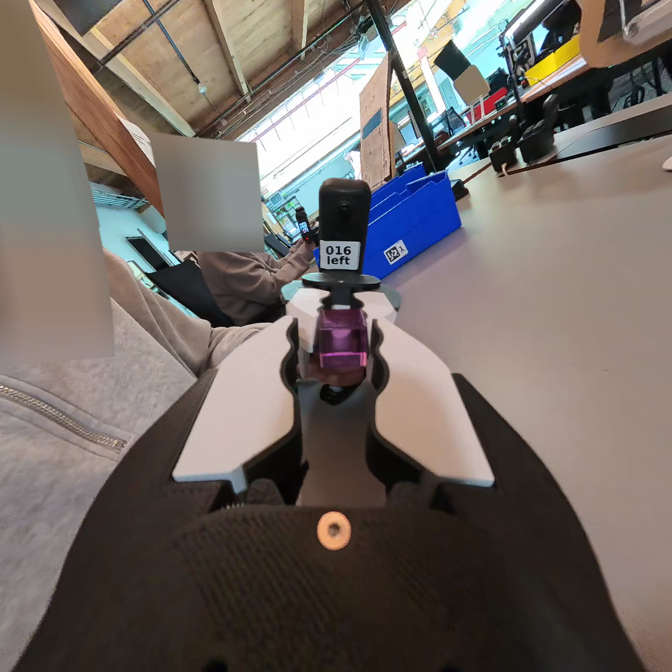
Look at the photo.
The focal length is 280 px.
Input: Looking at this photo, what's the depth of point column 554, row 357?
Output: Approximately 203 mm.
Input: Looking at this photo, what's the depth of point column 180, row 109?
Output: Approximately 4662 mm.
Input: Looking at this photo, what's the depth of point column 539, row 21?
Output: Approximately 1552 mm.
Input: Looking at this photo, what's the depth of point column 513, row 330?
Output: Approximately 246 mm.
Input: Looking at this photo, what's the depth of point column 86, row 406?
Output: Approximately 204 mm.
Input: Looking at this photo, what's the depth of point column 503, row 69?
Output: Approximately 3892 mm.
